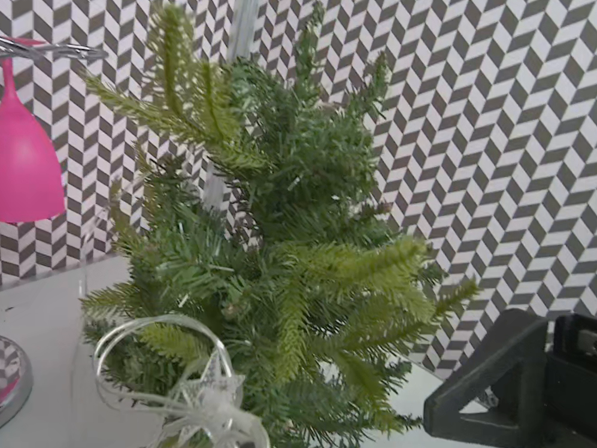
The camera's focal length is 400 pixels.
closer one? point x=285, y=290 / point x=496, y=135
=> point x=285, y=290
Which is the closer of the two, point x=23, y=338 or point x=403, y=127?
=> point x=23, y=338
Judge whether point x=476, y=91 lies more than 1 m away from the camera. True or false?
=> false
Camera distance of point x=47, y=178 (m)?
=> 0.391 m
